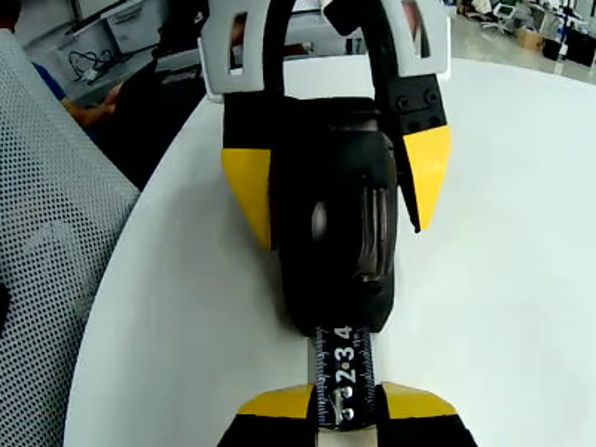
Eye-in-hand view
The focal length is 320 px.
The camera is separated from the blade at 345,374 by 111 millimetres.
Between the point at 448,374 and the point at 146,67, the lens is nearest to the point at 448,374.
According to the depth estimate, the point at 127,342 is 151 millimetres from the camera.
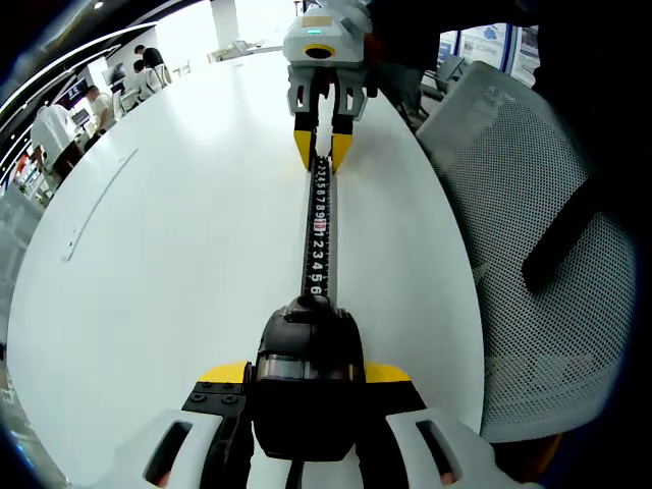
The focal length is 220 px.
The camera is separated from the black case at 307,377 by 72 millimetres.
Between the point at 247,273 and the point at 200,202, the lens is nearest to the point at 247,273.
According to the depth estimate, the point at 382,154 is 253 millimetres from the camera.
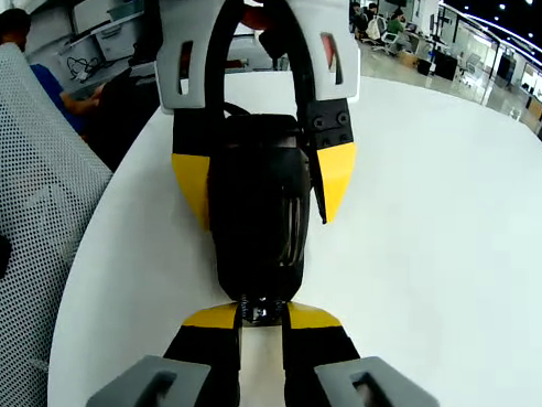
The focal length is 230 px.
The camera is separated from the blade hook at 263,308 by 117 millimetres.
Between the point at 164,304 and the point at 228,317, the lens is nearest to the point at 228,317.
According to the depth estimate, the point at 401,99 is 345 millimetres from the camera.
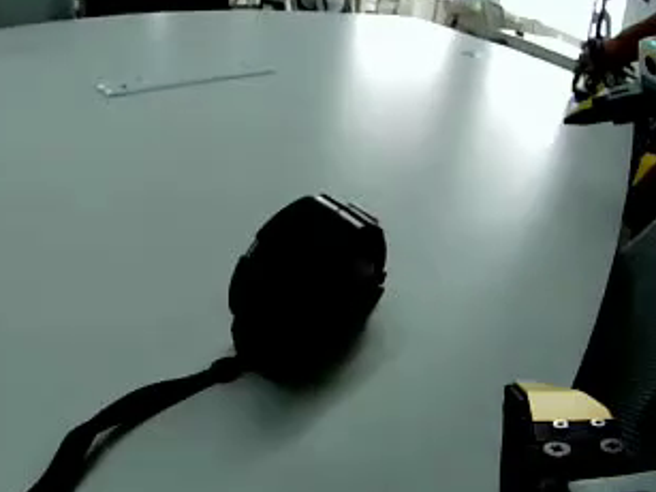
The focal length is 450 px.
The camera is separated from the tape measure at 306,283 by 222 millimetres.
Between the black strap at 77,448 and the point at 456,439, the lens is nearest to the black strap at 77,448.
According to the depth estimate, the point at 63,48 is 626 millimetres from the camera.
